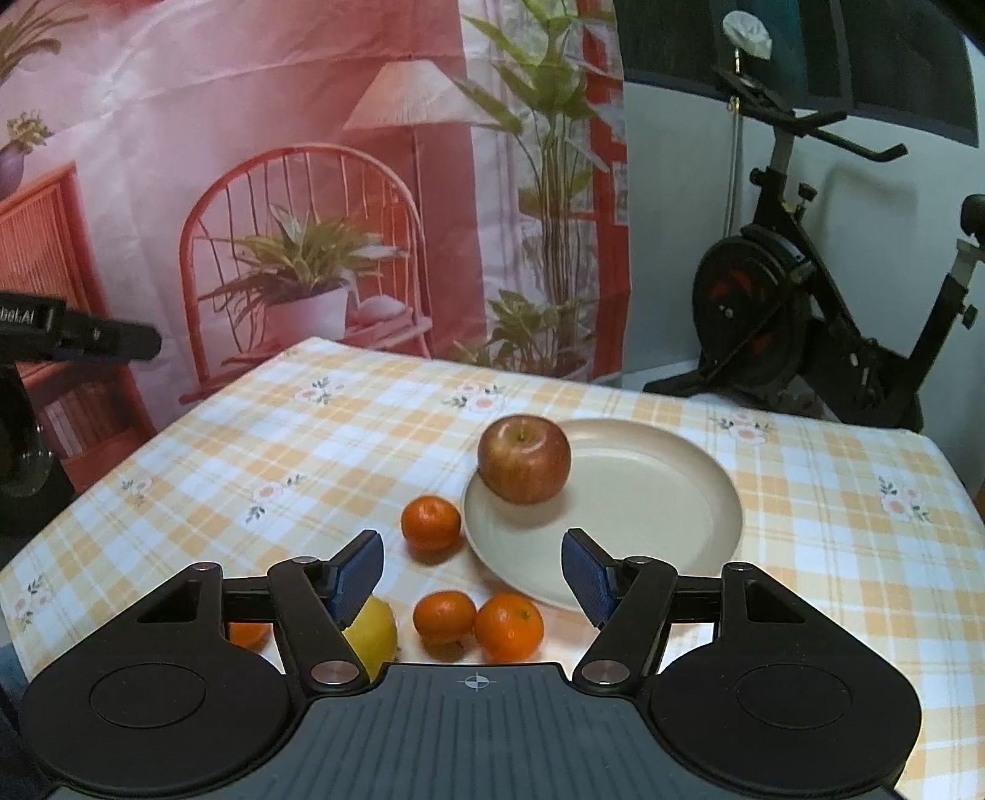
**Question:** Not the length, the width: how wide is the round red apple, in inches?
**Answer:** 2.5 in.

**Question:** quick check: the shallow beige round plate or the yellow lemon-like fruit closer to cam?
**Answer:** The yellow lemon-like fruit.

**Question:** Quick one: depth of the orange-and-white checked tablecloth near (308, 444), in inches?
**Answer:** 17.1 in.

**Question:** From the camera, how far is the round red apple, in inches?
**Answer:** 11.9 in.

